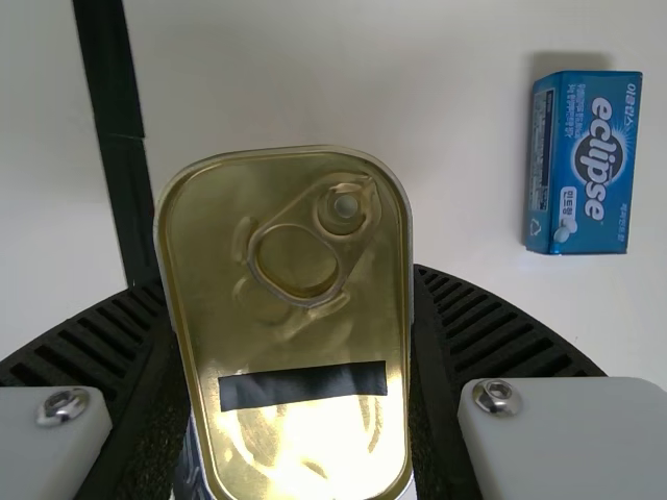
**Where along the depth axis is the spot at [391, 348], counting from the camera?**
0.094 m

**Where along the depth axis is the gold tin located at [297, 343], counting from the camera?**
0.092 m

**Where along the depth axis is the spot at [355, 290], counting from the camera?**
0.091 m

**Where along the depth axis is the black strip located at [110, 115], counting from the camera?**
0.172 m

